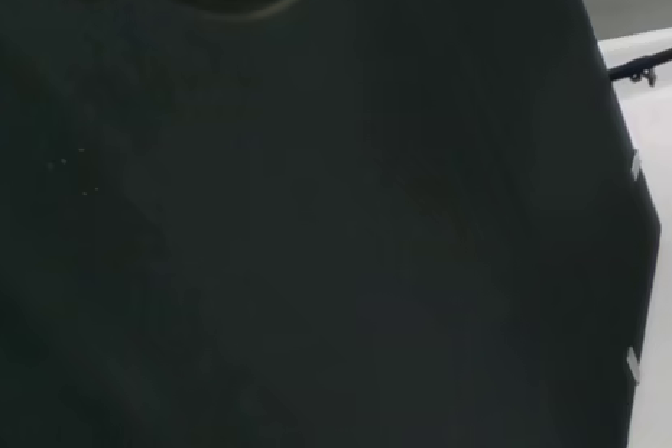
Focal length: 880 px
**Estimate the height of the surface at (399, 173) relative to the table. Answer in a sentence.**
It's 0.0 centimetres up.

